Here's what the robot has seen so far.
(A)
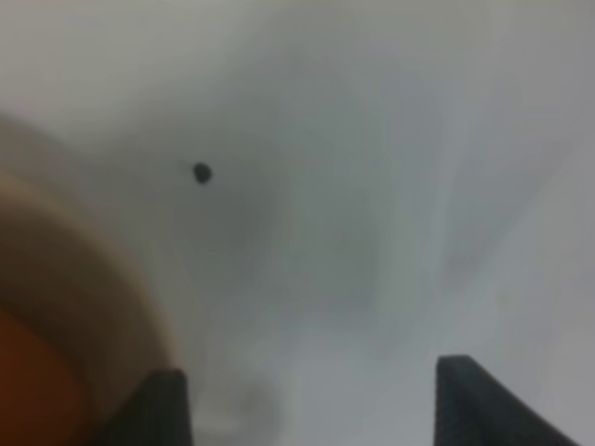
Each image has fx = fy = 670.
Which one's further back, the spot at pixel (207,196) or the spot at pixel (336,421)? It's the spot at pixel (336,421).
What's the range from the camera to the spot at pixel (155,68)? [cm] 12.5 cm or so.
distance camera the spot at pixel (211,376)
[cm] Approximately 14.6 cm.
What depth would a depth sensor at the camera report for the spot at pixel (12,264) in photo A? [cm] I'd say 13.3 cm.
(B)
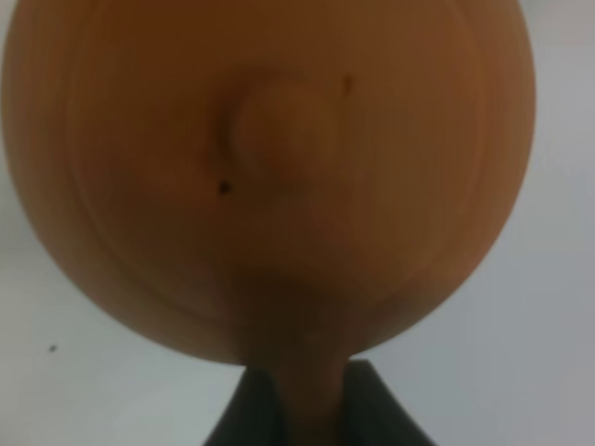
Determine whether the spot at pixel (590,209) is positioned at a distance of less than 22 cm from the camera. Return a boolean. false
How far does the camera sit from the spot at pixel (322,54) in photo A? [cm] Estimated at 12.8 cm.
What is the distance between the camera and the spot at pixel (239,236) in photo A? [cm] That's 13.6 cm.
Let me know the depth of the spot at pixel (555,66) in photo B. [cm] That's 42.5 cm.
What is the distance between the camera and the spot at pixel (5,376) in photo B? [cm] 22.3 cm.
